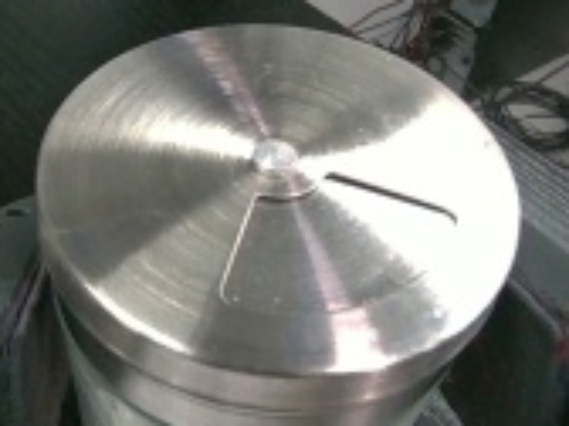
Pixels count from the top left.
The camera sees the point at (486, 99) at a depth of 173.0 centimetres.
Looking at the point at (194, 5) and the point at (560, 285), the camera sits closer to the point at (560, 285).
Of the point at (22, 1) and the point at (472, 366), the one with the larger depth is the point at (22, 1).
The estimated depth of the point at (536, 346) from the camera is 7.9 centimetres.
